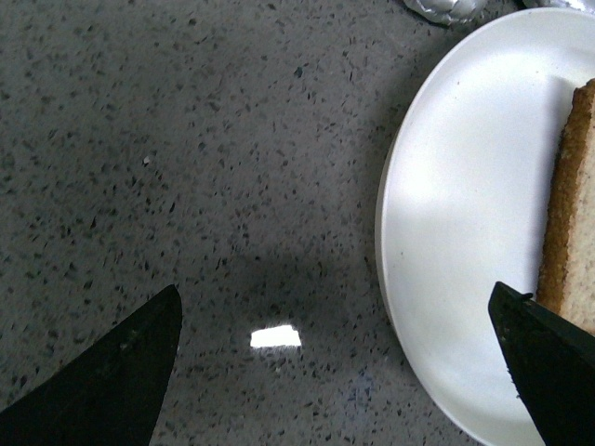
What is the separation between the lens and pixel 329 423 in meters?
0.138

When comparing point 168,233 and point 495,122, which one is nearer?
point 168,233

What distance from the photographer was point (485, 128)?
0.159 meters

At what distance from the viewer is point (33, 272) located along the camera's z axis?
11.2 centimetres

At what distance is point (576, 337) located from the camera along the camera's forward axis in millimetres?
75

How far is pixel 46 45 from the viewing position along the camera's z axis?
114 mm

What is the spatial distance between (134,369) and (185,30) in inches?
4.30

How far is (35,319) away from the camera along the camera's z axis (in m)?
0.112

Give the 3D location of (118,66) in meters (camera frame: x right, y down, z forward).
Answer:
(-0.058, -0.053, 0.120)

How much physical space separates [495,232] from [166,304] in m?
0.138

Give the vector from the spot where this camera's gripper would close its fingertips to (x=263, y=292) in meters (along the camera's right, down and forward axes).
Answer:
(-0.022, 0.004, 0.030)

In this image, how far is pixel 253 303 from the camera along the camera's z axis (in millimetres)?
131

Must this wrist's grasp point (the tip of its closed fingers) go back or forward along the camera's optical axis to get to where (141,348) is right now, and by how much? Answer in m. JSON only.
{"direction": "back", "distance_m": 0.024}

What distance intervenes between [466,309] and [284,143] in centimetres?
10.2

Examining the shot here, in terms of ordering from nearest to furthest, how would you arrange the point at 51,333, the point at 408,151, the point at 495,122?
the point at 51,333 < the point at 408,151 < the point at 495,122

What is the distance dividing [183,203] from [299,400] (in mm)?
82

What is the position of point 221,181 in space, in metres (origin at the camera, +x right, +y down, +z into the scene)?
(-0.026, -0.016, 0.128)

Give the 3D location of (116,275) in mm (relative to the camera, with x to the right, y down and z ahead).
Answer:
(-58, 15, 118)

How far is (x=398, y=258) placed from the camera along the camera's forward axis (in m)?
0.143

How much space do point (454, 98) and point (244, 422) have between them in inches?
5.83

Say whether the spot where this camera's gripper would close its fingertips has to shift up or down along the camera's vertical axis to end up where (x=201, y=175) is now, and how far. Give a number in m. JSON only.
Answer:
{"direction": "up", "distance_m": 0.037}

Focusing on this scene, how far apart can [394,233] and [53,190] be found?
0.382 ft

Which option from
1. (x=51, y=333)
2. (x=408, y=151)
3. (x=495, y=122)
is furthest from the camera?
(x=495, y=122)

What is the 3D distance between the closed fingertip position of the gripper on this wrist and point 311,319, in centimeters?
3.9

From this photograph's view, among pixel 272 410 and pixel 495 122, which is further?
pixel 495 122

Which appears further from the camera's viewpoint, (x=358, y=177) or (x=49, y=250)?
(x=358, y=177)

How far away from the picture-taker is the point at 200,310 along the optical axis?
0.126 metres
